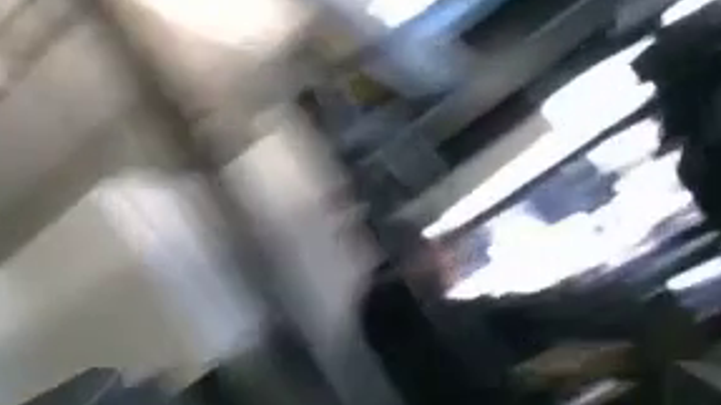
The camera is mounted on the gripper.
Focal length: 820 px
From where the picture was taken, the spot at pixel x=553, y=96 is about 4.1m away.
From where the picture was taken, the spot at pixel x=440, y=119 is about 4.1m away.
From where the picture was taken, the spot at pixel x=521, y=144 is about 4.1m away.
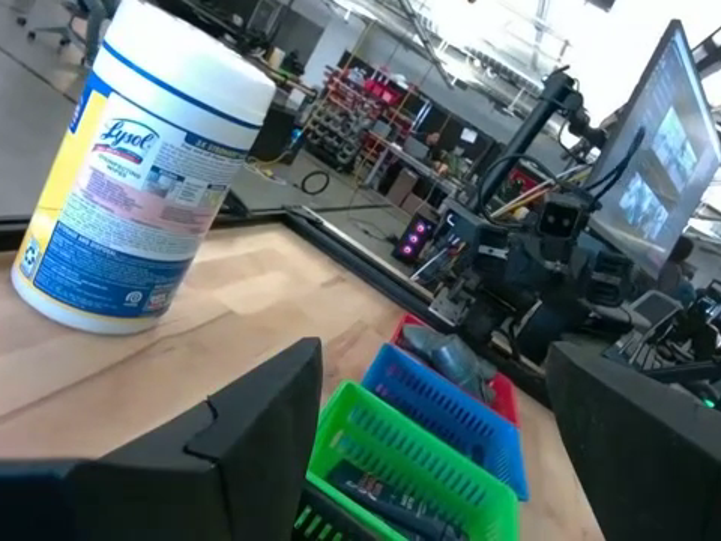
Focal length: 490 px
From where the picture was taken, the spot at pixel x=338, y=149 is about 4.8m away.
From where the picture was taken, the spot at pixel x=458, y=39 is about 5.0m away.
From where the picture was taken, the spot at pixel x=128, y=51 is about 0.3m away.
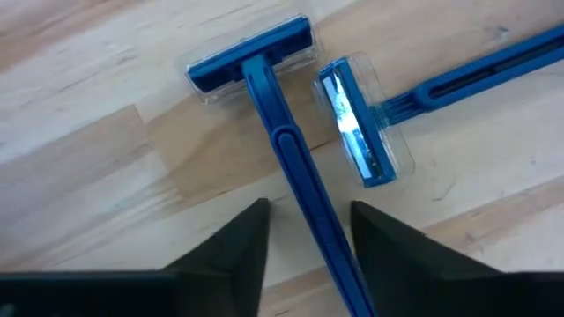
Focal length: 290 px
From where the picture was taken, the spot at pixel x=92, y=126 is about 0.1m away.
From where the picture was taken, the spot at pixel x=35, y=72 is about 0.1m away.
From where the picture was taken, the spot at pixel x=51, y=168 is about 0.1m away.
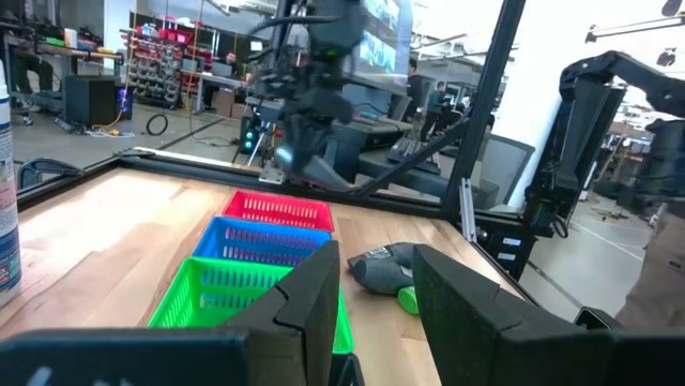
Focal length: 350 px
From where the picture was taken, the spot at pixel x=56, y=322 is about 0.3m away.
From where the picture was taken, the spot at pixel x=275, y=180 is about 0.8m away.
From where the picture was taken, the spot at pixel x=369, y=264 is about 0.5m away.
